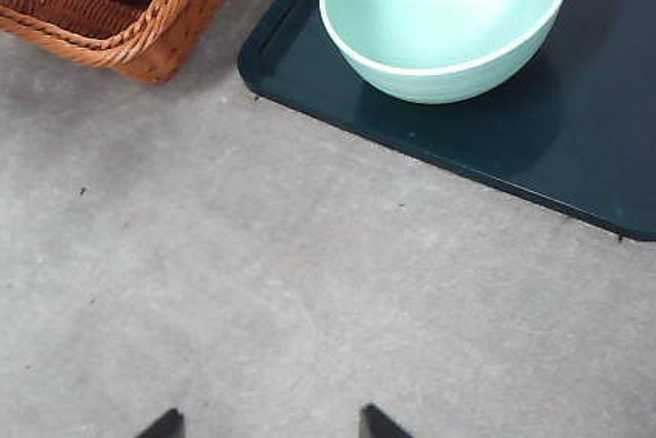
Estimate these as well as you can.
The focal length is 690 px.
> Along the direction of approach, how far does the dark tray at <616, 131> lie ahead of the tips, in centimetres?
23.5 centimetres ahead.
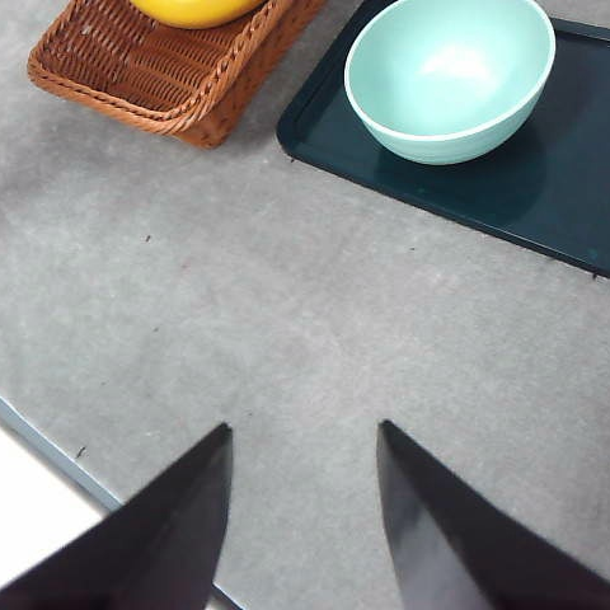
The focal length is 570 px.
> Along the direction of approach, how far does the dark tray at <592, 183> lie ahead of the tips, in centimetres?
23.7 centimetres ahead.
